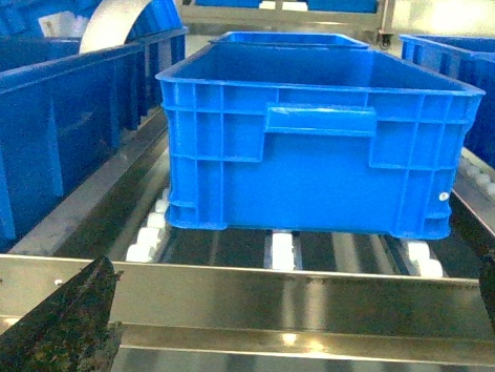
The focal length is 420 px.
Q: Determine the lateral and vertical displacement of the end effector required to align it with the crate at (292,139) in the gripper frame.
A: It's 0.9in to the right and 4.3in down in the gripper's frame.
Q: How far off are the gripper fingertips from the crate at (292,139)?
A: Around 12.3in to the crate at (292,139).
